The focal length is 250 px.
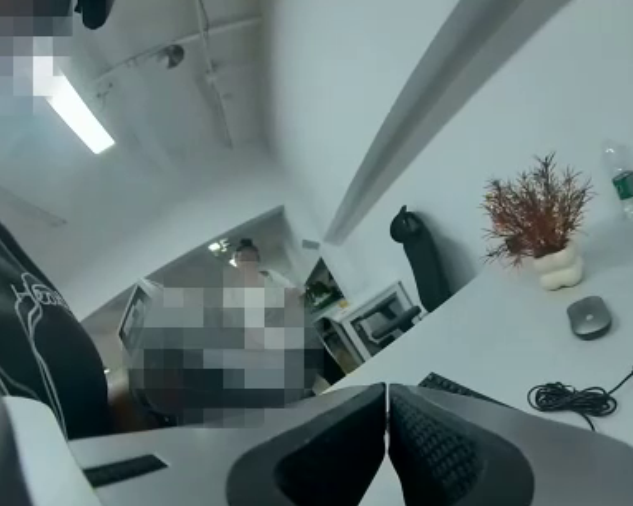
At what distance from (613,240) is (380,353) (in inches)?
27.19

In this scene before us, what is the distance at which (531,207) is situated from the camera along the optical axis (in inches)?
13.35

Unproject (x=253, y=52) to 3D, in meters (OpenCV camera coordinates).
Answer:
(-0.644, -1.751, 1.952)

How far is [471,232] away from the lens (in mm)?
964

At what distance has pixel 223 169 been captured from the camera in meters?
3.128

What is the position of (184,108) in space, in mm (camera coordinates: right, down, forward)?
(-1415, -1459, 2386)

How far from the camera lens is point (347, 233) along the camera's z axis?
2.492 metres

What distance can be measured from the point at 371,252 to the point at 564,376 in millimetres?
2026

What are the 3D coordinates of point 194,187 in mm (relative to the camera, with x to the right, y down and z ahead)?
(-1499, -783, 3022)

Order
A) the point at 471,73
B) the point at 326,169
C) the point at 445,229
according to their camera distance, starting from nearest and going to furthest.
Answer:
the point at 471,73
the point at 445,229
the point at 326,169

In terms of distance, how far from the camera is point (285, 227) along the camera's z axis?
3.635 meters

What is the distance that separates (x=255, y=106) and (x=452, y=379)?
123.34 inches

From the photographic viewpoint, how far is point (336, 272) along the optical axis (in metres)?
3.230

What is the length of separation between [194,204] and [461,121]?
9.750ft

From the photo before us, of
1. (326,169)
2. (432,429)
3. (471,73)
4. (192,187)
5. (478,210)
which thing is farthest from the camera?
(192,187)

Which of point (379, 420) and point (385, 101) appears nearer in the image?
point (379, 420)

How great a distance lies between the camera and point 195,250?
293.5 cm

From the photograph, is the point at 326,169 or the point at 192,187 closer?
the point at 326,169

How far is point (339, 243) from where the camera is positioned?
114.84 inches

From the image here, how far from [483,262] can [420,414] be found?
1153 millimetres

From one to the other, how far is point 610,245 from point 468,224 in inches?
26.08

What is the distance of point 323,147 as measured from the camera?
1.711 meters

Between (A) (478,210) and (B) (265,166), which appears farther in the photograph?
(B) (265,166)
